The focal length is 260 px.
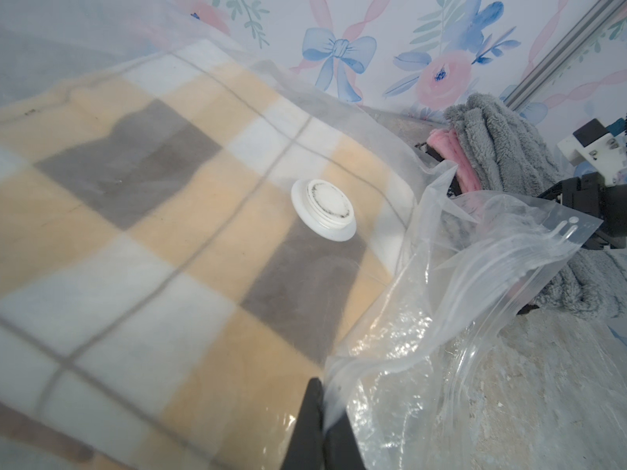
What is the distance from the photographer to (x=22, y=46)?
346 mm

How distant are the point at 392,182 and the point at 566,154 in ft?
0.921

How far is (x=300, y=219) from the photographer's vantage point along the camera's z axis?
195mm

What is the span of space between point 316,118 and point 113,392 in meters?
0.259

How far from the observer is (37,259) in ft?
0.406

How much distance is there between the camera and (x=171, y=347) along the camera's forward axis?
0.121 meters

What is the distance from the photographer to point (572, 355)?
0.411 m

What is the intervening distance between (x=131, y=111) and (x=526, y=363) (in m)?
0.541

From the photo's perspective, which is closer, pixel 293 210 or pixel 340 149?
pixel 293 210

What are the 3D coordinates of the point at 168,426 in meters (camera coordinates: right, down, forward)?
(-0.057, 0.071, 0.105)

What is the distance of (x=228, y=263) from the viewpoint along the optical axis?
158 millimetres

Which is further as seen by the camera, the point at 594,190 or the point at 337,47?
the point at 337,47

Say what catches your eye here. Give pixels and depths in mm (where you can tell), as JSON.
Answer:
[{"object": "clear vacuum bag", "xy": [461, 284]}, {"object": "folded grey fleece blanket", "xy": [499, 138], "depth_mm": 419}]

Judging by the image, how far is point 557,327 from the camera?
433 mm

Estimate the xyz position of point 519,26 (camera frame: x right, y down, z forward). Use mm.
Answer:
(419, -397, 523)

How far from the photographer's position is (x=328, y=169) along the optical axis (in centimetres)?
23.5

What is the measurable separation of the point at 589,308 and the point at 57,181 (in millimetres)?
529
